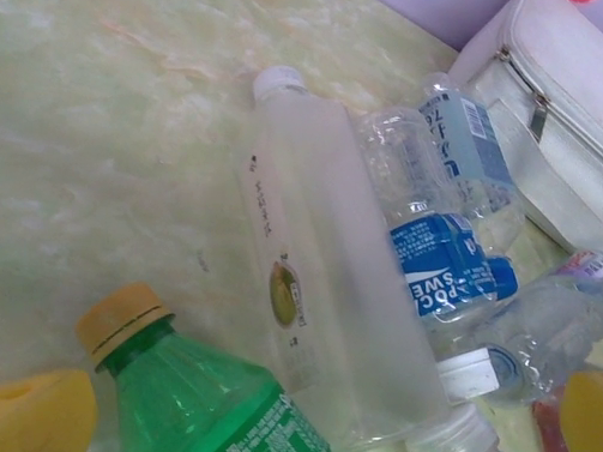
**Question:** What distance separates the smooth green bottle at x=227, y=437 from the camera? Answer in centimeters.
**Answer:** Approx. 14.6 centimeters

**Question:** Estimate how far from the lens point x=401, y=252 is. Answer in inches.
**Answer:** Approx. 9.4 inches

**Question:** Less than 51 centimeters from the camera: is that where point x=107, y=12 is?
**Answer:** Yes

